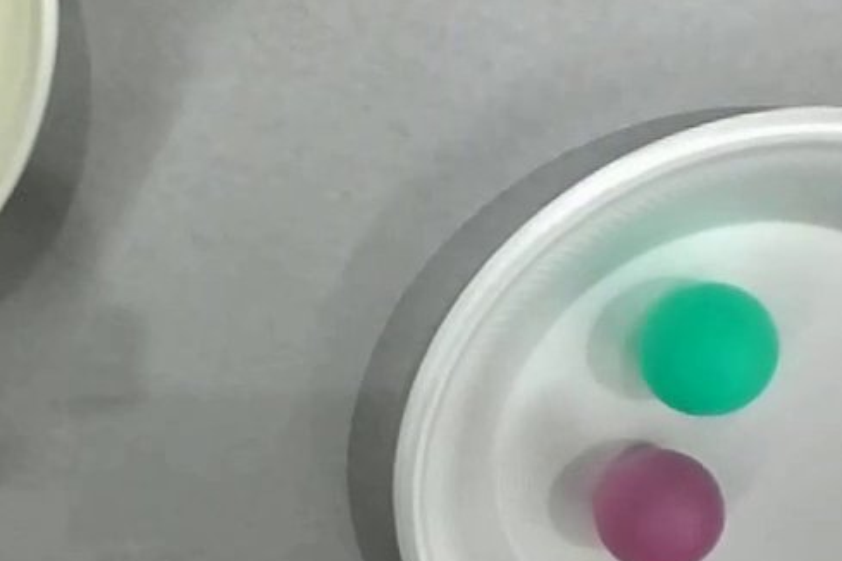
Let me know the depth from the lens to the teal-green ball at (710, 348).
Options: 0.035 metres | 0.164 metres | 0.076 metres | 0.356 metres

0.356 metres

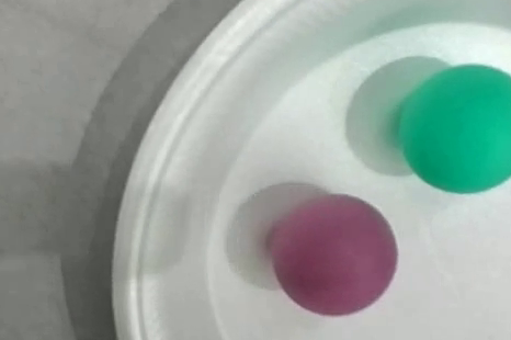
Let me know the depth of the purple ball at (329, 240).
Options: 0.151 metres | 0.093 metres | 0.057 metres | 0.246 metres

0.246 metres

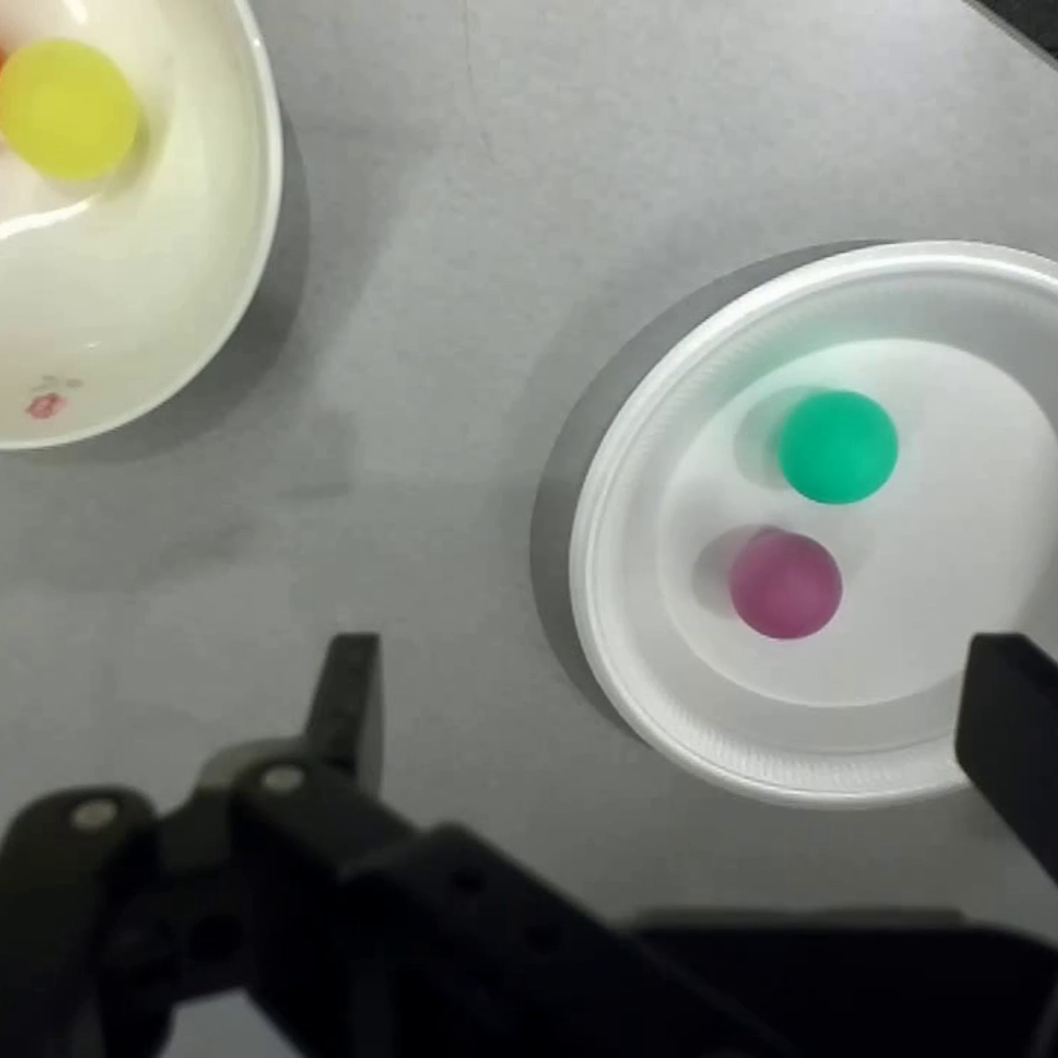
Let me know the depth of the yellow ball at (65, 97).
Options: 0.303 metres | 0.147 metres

0.303 metres

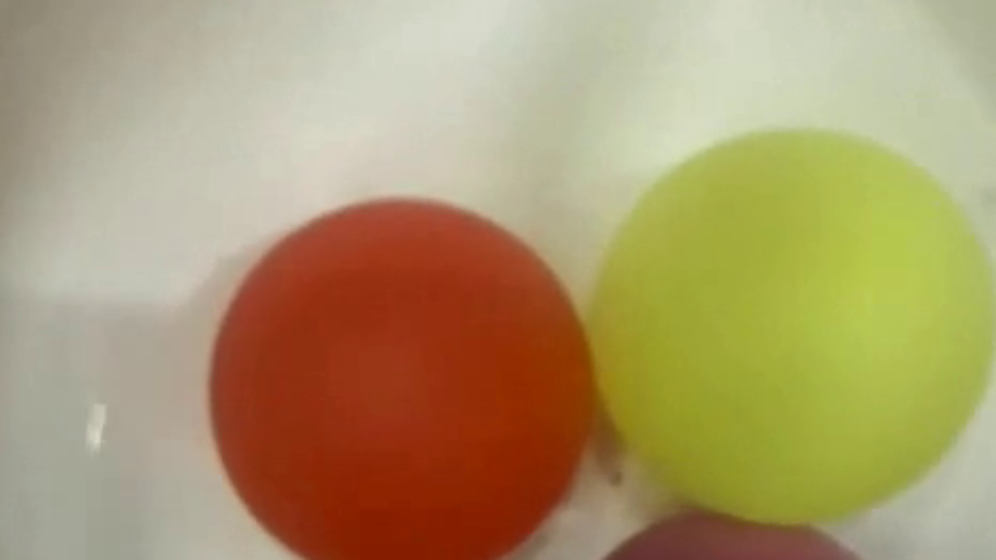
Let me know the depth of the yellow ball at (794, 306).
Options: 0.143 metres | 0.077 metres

0.143 metres

